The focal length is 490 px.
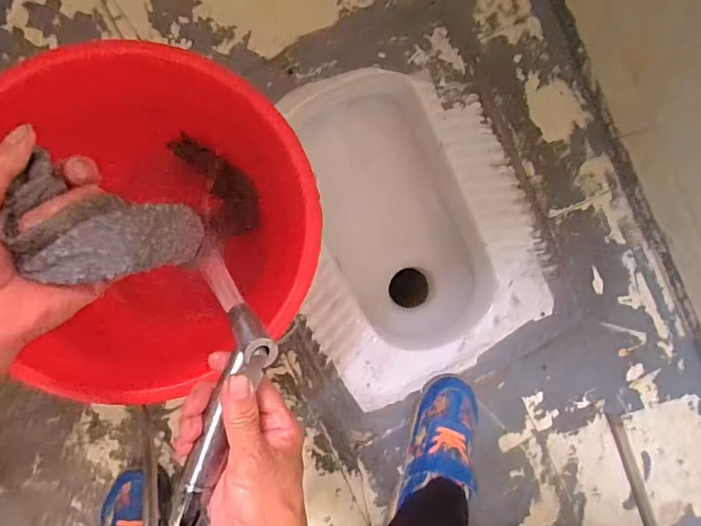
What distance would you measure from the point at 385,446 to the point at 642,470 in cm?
41.4

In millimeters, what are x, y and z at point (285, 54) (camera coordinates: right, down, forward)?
(-91, -295, 695)

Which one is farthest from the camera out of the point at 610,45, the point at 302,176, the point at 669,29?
the point at 610,45

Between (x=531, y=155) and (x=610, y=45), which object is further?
(x=531, y=155)

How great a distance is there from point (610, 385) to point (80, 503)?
0.906 metres

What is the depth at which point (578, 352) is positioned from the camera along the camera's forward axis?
2.495ft

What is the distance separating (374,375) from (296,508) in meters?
0.439

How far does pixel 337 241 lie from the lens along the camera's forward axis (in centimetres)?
84.1

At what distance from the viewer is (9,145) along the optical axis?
0.267 m

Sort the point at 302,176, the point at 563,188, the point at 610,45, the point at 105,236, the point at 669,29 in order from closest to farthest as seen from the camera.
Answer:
the point at 105,236, the point at 302,176, the point at 669,29, the point at 610,45, the point at 563,188

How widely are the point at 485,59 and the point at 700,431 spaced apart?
0.685 meters

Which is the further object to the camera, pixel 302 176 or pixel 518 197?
pixel 518 197

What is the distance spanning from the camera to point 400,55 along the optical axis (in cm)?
71.8

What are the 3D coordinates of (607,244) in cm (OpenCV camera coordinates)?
(40.5, -2.8, 74.7)

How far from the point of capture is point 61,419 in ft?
2.780

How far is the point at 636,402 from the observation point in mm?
754

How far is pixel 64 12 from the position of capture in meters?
0.647

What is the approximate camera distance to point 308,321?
0.721 meters

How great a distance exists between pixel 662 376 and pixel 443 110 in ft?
1.796

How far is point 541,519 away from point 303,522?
60.9 cm

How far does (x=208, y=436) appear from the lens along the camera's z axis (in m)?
0.322

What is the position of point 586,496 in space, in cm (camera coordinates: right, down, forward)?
(37.3, 36.7, 75.1)

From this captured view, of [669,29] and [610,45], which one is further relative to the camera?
[610,45]
